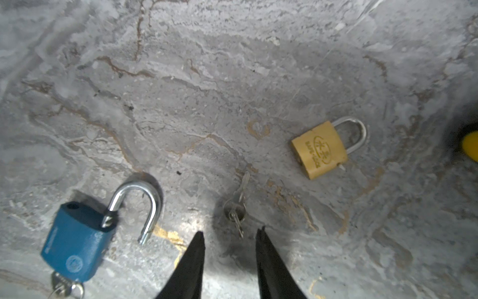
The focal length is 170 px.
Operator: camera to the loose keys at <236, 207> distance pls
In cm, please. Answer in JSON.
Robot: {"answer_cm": 11.0}
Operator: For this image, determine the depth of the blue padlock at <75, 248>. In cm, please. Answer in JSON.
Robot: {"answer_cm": 10.6}
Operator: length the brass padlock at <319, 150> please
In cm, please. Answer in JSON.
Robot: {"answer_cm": 4.5}
